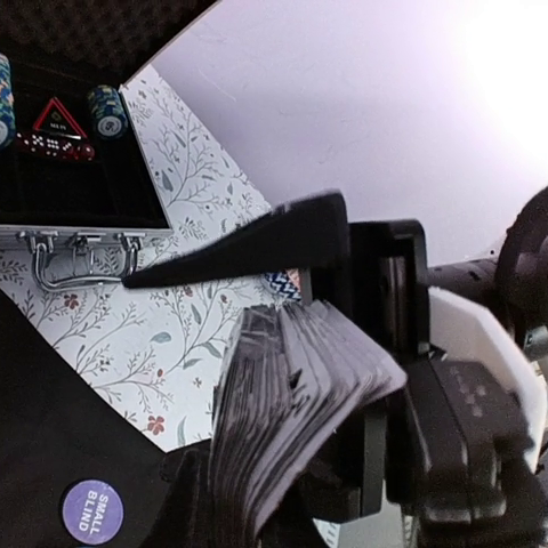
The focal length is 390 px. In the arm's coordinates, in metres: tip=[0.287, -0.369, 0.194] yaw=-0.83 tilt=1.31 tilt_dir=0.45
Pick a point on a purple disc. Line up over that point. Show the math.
Purple disc: pixel (93, 510)
Going straight down, the gripper lands at: (234, 465)
Offset right in the image ≈ 0.055 m, after correcting for the viewing angle (in raw pixels, the point is left of the landing spot)
Offset up in the image ≈ -0.001 m
Image right, in the arm's axes = (cos(yaw), sin(yaw)) = (cos(-0.83), sin(-0.83)) = (0.675, -0.738)
Image up, in the arm's axes = (-sin(yaw), cos(yaw)) = (0.738, 0.675)
Move = offset right · image right + offset up · image up = 0.055 · (0.675, -0.738) + (-0.001) · (0.738, 0.675) = (0.036, -0.041) m
Goal = tip + move = (0.287, -0.369) + (0.036, -0.041) = (0.323, -0.410) m
Distance to move = √(0.036² + (-0.041)²) = 0.055 m
Already lined up (within 0.02 m)? 0.055 ≥ 0.02, so no
